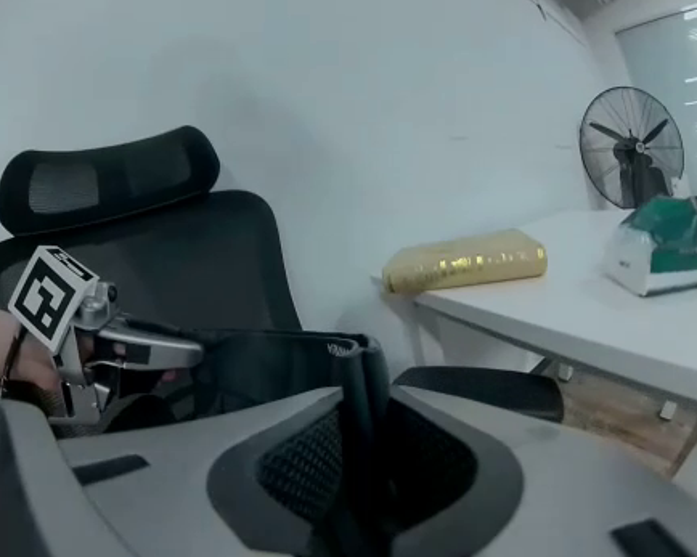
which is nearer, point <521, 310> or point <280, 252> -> Point <521, 310>
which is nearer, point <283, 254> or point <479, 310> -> Point <479, 310>
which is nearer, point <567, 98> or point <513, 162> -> Point <513, 162>
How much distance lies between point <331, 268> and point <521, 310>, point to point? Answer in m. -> 0.41 meters
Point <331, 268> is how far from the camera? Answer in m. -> 0.56 meters
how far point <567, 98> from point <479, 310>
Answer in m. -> 1.81 meters
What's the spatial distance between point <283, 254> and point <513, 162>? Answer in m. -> 0.91 meters
